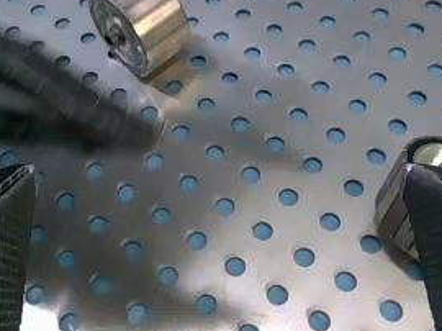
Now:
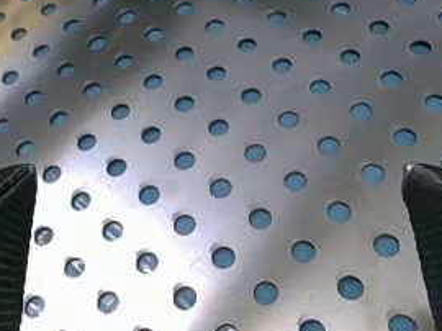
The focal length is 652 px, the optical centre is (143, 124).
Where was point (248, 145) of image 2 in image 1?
hidden
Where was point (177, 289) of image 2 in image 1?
hidden
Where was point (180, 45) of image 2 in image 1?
hidden
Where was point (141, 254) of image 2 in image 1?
out of view
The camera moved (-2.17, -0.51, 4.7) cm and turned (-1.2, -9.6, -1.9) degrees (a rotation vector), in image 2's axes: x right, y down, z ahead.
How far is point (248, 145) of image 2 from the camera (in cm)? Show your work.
Same point in image 1: hidden, so can't triangulate
Depth ≈ 20.1 cm
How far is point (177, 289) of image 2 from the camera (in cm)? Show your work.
Same point in image 1: hidden, so can't triangulate
Depth ≈ 18.0 cm
